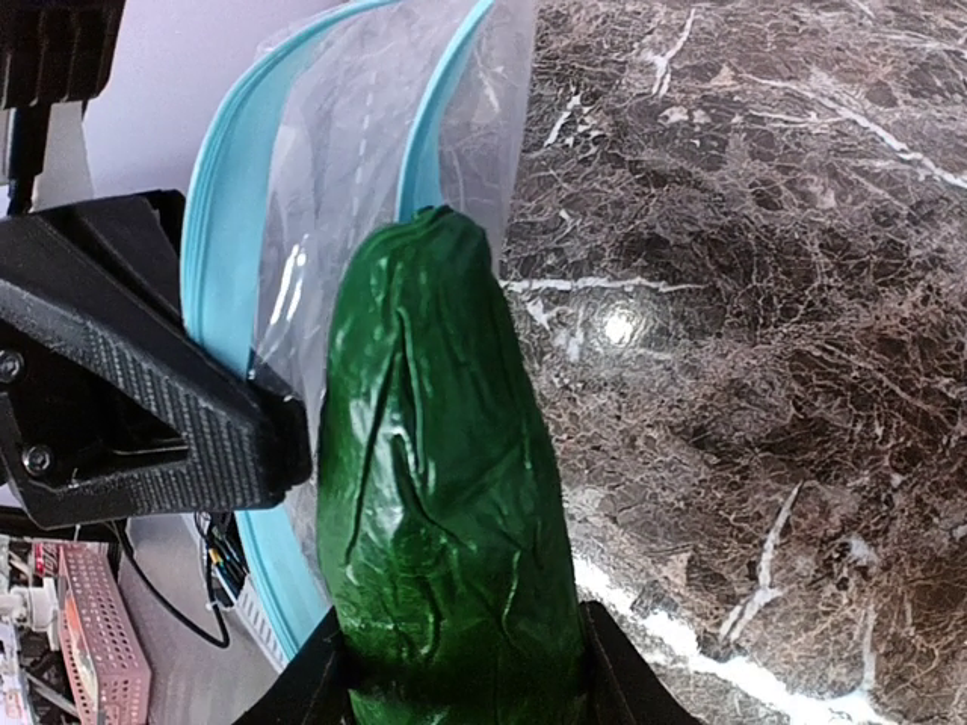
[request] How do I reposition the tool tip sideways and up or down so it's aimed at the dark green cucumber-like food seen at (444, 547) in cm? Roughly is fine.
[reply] 0 cm left and 4 cm up, roughly.
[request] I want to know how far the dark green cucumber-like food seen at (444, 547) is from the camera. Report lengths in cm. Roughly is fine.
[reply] Somewhere near 6 cm.
